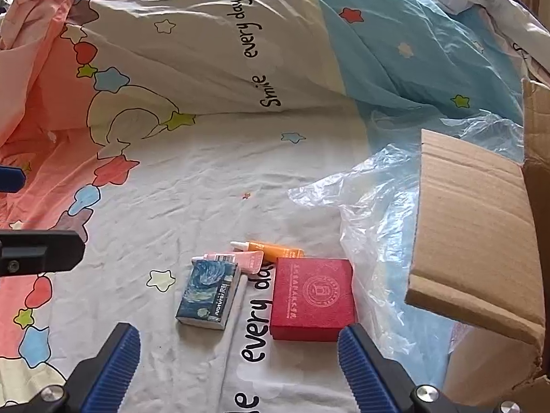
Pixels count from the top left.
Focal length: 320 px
The width across the red box at (313,303) works out to 68mm.
The brown corrugated cardboard box at (511,240) is at a depth of 114mm.
The distance of the red box at (313,303) from the brown corrugated cardboard box at (511,240) is about 165mm.
The camera sees the pink squeeze tube at (249,261) at a depth of 311mm.
